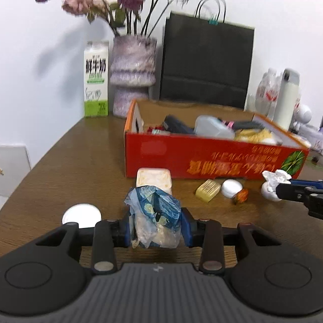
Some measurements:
The round lid at (81, 216) lies at a distance from the brown table at (73, 169) of about 12.7 cm.
From where the picture was taken, the round lid at (81, 216) is about 16.9 cm away.
Between the spot at (140, 122) and the brown table at (73, 169), the lens is nearest to the brown table at (73, 169).
